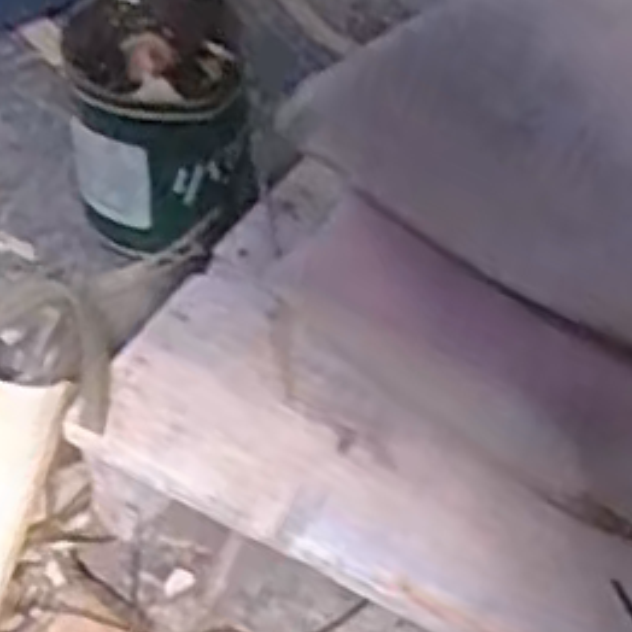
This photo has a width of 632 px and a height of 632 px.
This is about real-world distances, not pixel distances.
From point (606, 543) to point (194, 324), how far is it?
205mm

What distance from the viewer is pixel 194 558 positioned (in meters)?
0.624

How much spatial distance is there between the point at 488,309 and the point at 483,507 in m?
0.078

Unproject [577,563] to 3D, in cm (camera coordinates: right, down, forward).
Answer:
(10.1, 9.5, 52.0)

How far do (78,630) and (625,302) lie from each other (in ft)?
0.906

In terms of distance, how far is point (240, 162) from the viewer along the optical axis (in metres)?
0.686

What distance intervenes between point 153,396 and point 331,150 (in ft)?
0.420

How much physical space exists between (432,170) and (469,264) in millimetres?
49

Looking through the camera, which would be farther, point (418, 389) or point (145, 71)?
point (145, 71)

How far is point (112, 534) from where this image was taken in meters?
0.626

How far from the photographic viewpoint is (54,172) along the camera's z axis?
0.789 metres

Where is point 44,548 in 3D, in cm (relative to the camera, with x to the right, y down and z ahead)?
(-12.8, 10.9, 62.4)

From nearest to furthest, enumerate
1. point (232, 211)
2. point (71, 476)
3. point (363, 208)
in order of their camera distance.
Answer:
point (363, 208), point (71, 476), point (232, 211)

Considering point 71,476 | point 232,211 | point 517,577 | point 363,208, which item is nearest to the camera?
point 517,577

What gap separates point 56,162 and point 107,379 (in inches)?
9.70

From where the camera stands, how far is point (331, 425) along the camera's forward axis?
0.572m

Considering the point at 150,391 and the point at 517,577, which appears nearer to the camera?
the point at 517,577

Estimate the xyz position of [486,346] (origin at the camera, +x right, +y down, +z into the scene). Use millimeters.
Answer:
(66, 12, 535)

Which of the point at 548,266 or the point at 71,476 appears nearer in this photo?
the point at 548,266

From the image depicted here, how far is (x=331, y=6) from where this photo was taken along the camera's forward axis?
87.4 cm

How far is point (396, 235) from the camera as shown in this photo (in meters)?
0.560

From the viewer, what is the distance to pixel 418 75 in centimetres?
61.1

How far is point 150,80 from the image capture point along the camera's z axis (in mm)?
718
